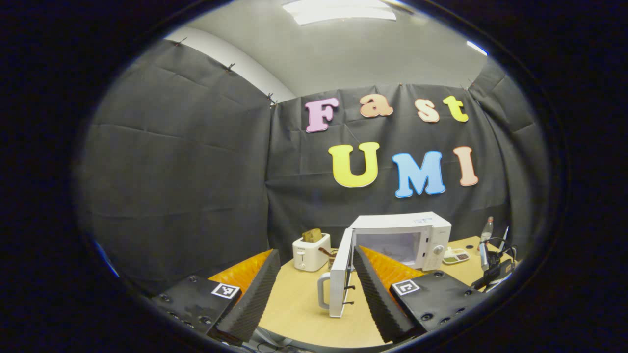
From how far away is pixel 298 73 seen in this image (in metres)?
2.120

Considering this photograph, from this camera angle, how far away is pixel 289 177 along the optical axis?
1.135m

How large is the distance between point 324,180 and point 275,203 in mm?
409

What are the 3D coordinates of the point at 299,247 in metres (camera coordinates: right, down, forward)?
(-0.068, 0.355, 0.663)

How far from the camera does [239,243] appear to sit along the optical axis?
2.722 ft

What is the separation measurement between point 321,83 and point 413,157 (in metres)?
2.385

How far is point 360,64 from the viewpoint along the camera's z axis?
1741 mm

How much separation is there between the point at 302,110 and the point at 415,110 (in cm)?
93.2

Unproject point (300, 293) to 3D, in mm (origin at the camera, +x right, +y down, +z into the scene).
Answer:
(-54, 505, 456)

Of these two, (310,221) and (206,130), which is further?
(310,221)

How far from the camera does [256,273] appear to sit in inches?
3.69

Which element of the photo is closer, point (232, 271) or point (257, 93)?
point (232, 271)

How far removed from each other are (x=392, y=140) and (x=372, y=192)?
1.392ft

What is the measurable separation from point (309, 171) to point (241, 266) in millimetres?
1015

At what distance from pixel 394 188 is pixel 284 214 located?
788mm

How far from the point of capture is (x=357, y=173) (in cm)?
100.2

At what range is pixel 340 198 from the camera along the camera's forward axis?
100.6 cm

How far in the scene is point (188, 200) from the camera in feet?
2.002

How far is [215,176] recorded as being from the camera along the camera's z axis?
78.7cm

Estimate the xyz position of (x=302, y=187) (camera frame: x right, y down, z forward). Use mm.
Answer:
(-76, 61, 1092)

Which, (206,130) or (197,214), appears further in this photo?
(206,130)

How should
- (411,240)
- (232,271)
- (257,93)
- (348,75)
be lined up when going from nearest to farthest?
(232,271) < (411,240) < (257,93) < (348,75)

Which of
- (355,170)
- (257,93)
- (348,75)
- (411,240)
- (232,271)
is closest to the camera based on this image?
(232,271)
